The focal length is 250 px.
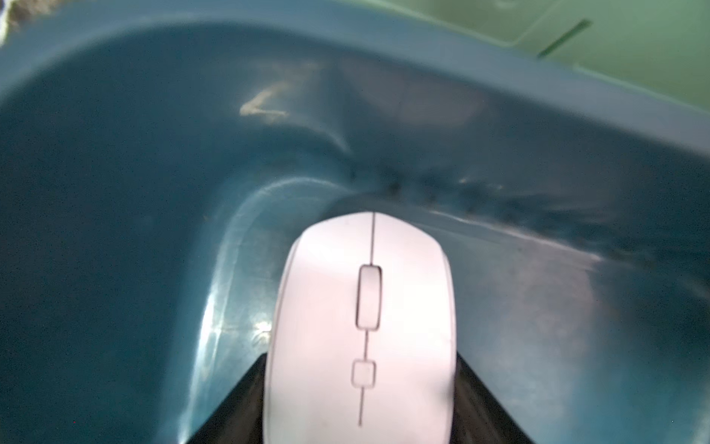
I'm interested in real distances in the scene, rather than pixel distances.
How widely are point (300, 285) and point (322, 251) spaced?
11mm

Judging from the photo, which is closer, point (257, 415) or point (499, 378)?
point (257, 415)

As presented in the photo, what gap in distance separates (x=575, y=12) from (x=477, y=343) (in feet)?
0.337

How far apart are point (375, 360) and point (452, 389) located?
0.023m

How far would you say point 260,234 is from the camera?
0.315 ft

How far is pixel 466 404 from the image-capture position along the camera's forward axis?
0.068 meters

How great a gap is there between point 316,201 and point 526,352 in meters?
0.105

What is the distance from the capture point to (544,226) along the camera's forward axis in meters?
0.103

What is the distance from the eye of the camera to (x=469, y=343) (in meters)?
0.105

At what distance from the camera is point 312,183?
9.5 cm

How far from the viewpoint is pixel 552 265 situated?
0.105m

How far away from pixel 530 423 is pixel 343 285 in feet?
0.349

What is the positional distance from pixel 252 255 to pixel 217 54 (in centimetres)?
6.6

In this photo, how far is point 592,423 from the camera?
0.110 meters

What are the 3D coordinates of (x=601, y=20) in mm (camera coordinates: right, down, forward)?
(56, -43, 58)

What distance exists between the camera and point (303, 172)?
0.093m

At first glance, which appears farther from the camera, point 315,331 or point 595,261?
point 595,261

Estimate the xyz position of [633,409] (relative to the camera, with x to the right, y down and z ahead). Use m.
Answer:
(0.121, 0.076, 0.110)

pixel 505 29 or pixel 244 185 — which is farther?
pixel 244 185

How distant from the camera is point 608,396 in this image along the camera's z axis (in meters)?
0.109

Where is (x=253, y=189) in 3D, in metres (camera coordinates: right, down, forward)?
(-0.037, -0.011, 0.092)
